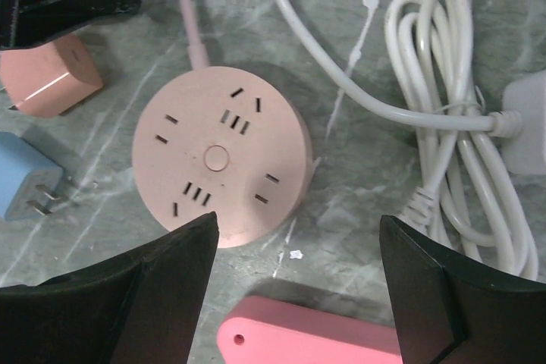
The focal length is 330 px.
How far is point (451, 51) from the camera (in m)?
0.174
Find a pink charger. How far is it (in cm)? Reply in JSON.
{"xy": [48, 72], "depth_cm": 19.1}
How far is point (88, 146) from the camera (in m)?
0.222
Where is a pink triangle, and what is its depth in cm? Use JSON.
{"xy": [310, 337], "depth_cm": 17.7}
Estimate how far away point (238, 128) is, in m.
0.179
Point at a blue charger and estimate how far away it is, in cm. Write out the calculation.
Pixel: (18, 182)
Opposite edges: (24, 139), (24, 218)
Size in pixels = 218 − 139 = 79 px
Real size ≈ 5.2 cm
Distance = focal length × real size / size in pixels = 330 × 5.2 / 79 = 21.7 cm
